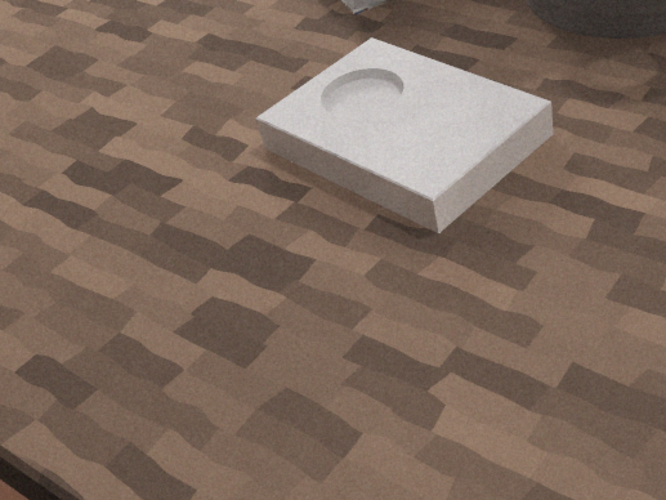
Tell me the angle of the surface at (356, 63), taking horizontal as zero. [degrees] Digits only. 1
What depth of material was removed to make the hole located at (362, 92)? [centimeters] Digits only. 0.4
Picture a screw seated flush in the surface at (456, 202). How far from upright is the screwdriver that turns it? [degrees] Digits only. 90
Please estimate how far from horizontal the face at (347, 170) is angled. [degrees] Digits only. 90
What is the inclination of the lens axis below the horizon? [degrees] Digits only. 41
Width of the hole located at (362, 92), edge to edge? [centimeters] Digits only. 2.8
